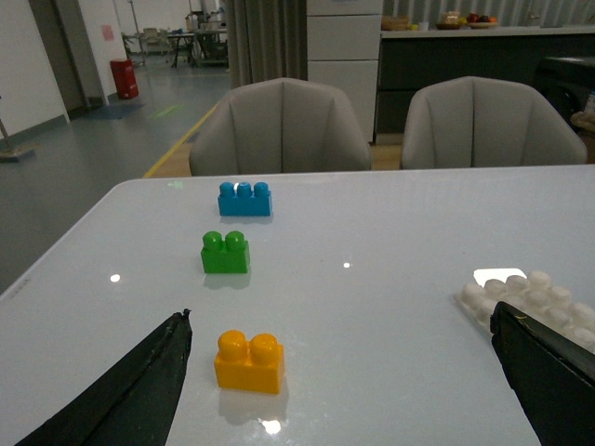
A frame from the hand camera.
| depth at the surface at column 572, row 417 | 7 centimeters |
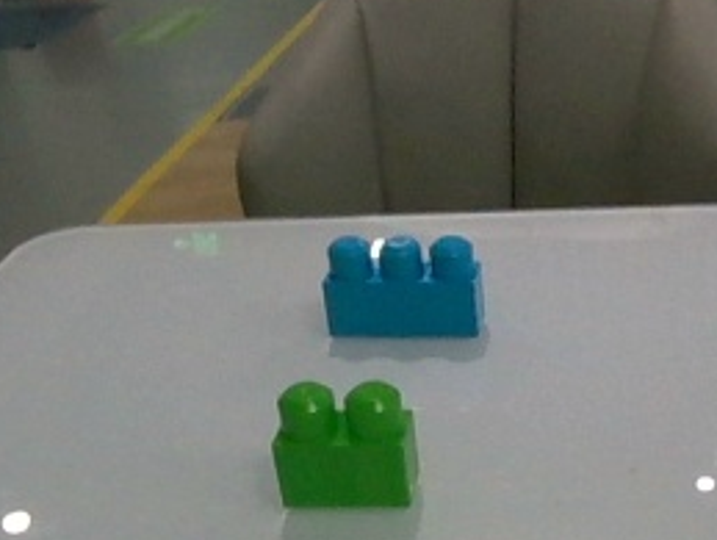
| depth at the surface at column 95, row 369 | 73 centimeters |
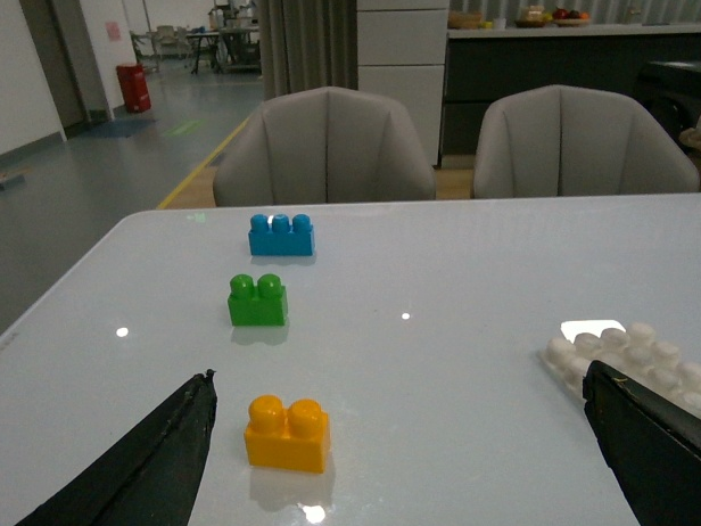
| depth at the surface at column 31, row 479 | 37 centimeters |
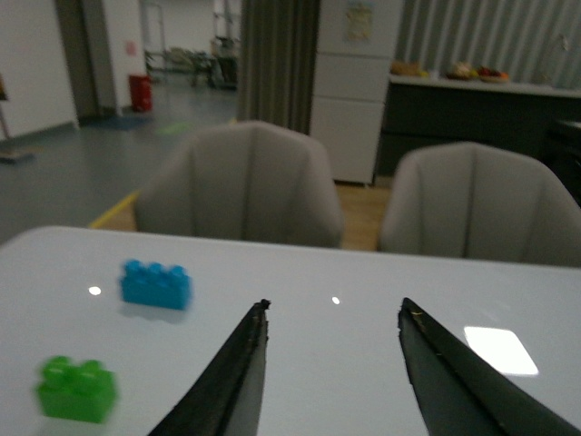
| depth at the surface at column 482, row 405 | 6 centimeters |
